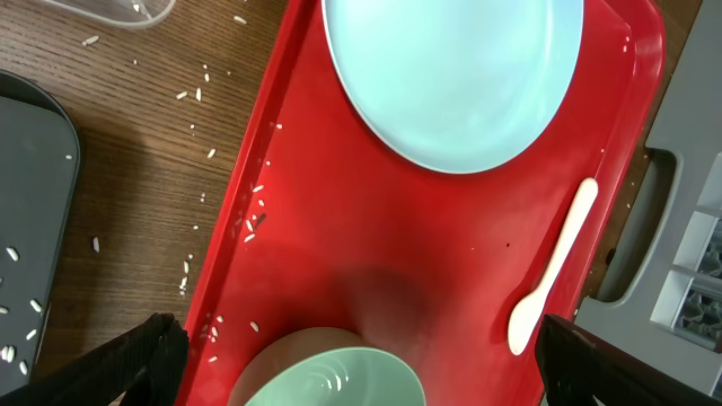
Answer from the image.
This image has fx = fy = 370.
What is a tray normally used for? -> A tray is normally used for carrying or holding dishes and food.
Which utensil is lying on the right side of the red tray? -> A white spoon
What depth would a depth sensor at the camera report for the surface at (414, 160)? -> I'd estimate 21.7 cm.
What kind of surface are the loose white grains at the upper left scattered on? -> A brown wood-grain surface
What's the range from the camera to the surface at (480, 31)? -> It's roughly 23.2 cm from the lens.
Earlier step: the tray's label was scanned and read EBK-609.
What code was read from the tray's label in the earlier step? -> EBK-609
